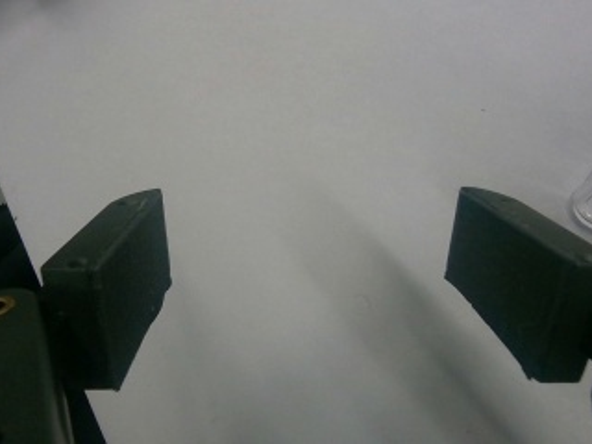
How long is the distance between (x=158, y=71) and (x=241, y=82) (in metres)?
0.056

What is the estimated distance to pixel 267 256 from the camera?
157mm

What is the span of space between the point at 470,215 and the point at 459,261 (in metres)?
0.013

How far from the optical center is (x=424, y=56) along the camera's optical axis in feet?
0.582

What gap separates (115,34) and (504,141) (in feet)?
0.756

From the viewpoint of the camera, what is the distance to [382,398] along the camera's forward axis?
4.96 inches

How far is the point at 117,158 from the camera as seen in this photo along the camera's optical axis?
0.663 ft

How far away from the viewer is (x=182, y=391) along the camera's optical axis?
0.470 feet

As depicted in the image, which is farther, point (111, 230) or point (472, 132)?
point (472, 132)

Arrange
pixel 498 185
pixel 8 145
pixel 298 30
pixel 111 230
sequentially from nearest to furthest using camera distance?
1. pixel 111 230
2. pixel 498 185
3. pixel 298 30
4. pixel 8 145

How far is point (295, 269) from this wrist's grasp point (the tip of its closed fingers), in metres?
0.041

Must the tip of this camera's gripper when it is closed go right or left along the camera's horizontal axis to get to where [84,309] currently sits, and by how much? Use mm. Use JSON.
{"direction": "left", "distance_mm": 41}

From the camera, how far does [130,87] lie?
8.74 inches

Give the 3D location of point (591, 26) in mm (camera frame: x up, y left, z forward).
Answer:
(77, -117, 163)

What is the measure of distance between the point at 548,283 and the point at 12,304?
0.093 m

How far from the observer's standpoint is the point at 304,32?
20.3cm

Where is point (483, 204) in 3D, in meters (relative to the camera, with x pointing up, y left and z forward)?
(0.004, -0.042, 0.091)

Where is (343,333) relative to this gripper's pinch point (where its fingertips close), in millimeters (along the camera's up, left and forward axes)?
(-32, -11, 25)

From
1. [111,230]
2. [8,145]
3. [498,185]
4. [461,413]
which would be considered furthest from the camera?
[8,145]

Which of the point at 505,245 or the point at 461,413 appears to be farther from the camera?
the point at 461,413

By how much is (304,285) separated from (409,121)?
8.0 centimetres

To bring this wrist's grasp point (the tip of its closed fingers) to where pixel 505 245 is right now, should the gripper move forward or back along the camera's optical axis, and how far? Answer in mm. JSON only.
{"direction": "back", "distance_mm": 29}

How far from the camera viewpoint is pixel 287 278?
151 millimetres

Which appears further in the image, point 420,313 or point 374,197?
point 374,197

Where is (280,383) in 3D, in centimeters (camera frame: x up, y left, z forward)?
(-5.5, 0.5, 13.6)

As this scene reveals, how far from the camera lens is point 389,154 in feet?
0.530

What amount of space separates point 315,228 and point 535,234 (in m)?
0.088
